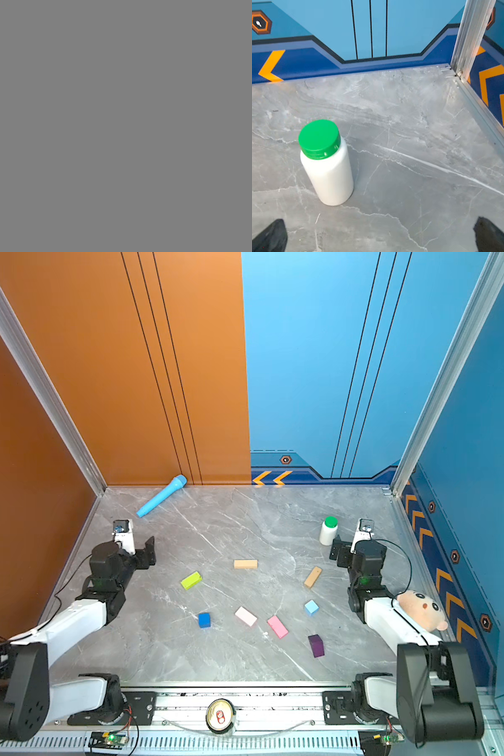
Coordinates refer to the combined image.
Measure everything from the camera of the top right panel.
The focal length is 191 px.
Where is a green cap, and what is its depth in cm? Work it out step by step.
Location: (319, 137)
Edge pixels: (313, 121), (326, 157)
Size in the image = √((326 - 313)² + (157 - 121)²) = 38 px
Physical size ≈ 4.0 cm
Distance = focal length × physical size / size in the image = 191 × 4.0 / 38 = 20.1 cm
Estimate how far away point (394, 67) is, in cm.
50.1
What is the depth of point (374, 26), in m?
0.424
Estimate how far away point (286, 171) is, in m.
0.284
